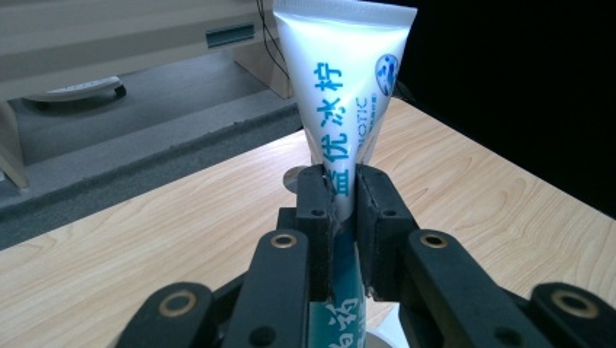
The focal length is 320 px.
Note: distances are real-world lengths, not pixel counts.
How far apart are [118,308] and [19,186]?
1.265 meters

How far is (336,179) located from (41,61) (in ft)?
4.254

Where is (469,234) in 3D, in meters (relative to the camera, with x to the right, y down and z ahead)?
(0.171, 0.064, 0.333)

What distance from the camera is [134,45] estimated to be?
44.20 inches

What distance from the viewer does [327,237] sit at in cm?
7.9

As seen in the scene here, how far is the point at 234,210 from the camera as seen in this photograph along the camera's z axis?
1.132 feet

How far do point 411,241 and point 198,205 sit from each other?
1.031 ft

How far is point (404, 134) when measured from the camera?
462mm

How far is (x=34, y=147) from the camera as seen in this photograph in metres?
1.321

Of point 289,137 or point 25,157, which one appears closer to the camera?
point 289,137

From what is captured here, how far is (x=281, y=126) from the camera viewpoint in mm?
1545

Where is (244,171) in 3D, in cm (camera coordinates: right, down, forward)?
(-7.9, -0.3, 39.1)

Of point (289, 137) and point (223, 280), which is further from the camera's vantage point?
point (289, 137)

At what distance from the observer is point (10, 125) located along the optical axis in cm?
135.4

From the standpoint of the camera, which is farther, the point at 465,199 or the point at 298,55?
the point at 465,199

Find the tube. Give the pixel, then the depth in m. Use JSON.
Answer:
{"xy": [347, 87], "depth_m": 0.094}

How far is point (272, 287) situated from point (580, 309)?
54mm

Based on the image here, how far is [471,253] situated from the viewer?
316 millimetres
